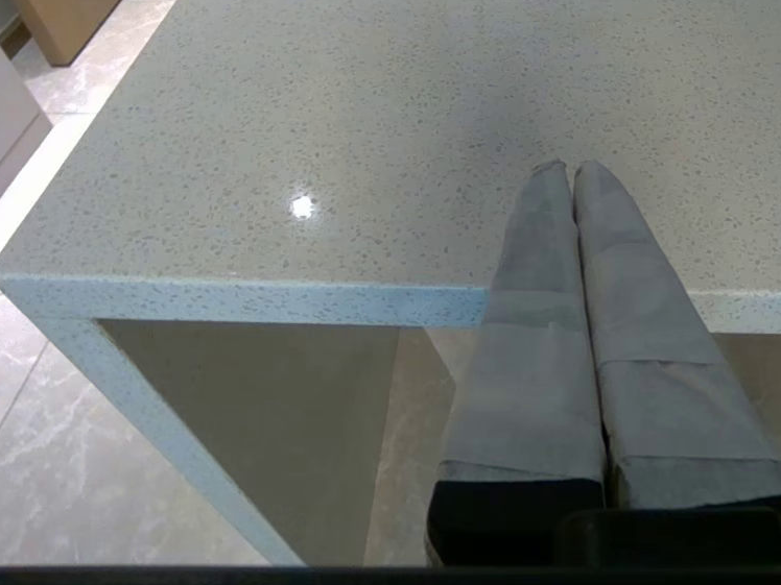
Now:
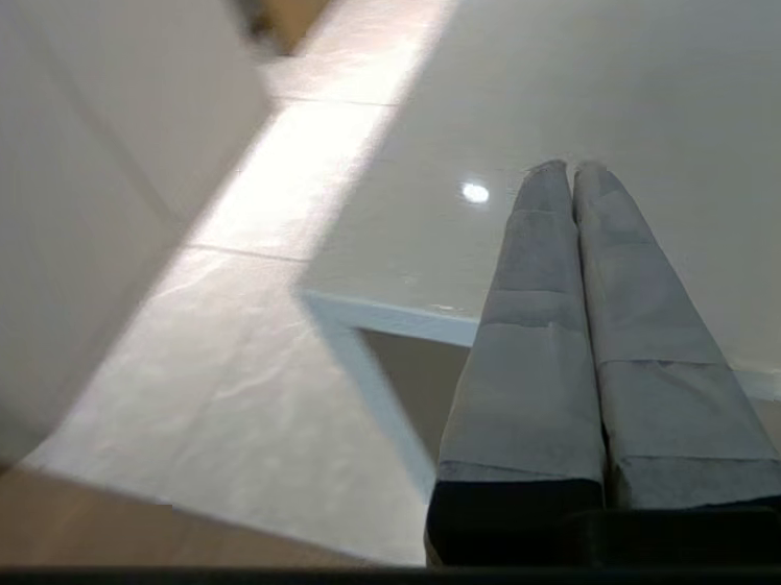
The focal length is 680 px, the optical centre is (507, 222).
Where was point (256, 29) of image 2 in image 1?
[17, 35]
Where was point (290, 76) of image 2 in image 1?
[64, 89]
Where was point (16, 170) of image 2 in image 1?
out of view
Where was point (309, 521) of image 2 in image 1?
out of view
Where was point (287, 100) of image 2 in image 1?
[60, 115]
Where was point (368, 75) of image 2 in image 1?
hidden
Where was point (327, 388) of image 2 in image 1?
[130, 437]
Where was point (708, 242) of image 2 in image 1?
[534, 160]
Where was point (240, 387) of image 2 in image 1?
[15, 454]
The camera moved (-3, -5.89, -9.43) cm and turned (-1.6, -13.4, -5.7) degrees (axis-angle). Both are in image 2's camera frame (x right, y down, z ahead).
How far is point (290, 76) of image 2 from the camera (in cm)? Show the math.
Same point in image 1: (64, 89)
Lens distortion: small
With the camera's turn undone = (64, 89) rotated by (1.6, 13.4, 5.7) degrees = (276, 53)
Disparity in y = 53 − 76 = -23 px
Pixels from centre = 53 − 222 = -169 px
Depth = (focal length × move down − pixels from centre × move ahead) / disparity = (680 × (-5.89) − (-169) × (-9.43)) / (-23) = (-4005.2 − 1593.67) / (-23) = -5598.87 / (-23) = 243.4 cm
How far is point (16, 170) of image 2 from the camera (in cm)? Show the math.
Same point in image 1: out of view, so can't triangulate
Depth by eye ≈ 137.1 cm
